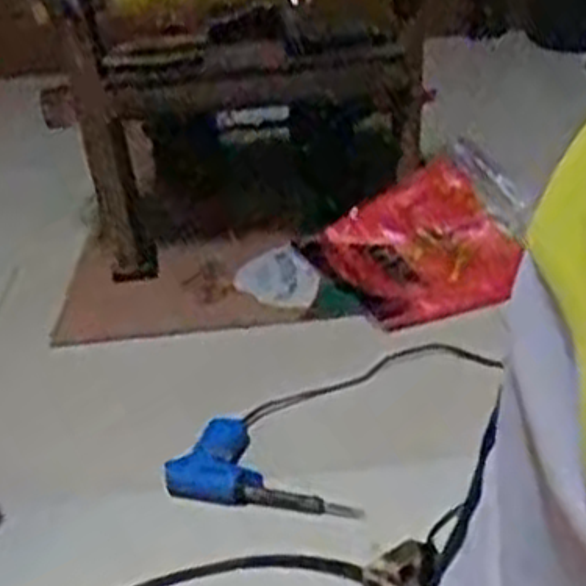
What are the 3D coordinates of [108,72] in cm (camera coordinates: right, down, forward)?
(-19.2, -22.9, 124.4)

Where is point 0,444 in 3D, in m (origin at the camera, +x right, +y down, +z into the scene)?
(-0.313, 0.162, 1.249)

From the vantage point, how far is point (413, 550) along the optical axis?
0.813 m

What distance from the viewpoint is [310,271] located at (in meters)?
1.410

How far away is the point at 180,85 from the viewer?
1382mm

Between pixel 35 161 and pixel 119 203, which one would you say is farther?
pixel 119 203

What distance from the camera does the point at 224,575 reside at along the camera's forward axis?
888 millimetres

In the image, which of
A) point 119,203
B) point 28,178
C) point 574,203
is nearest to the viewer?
point 574,203

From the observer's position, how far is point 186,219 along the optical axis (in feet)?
4.910

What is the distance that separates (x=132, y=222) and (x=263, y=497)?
567 millimetres

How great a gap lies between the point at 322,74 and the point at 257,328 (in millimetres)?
349

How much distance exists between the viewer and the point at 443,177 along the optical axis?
139.5 centimetres

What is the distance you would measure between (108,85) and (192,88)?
0.162m

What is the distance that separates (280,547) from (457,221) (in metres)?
0.587

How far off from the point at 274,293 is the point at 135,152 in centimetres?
22.7

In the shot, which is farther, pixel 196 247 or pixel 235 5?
pixel 196 247

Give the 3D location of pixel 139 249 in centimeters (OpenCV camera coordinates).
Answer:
(-19.4, -5.5, 149.3)

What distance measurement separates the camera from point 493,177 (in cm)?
140.5

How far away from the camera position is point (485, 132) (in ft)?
4.613

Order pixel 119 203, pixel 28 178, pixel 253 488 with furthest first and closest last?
pixel 119 203 → pixel 28 178 → pixel 253 488

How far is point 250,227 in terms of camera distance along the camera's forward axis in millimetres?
1579

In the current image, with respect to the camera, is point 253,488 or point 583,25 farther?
point 583,25

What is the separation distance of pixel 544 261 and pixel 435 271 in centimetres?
106.5
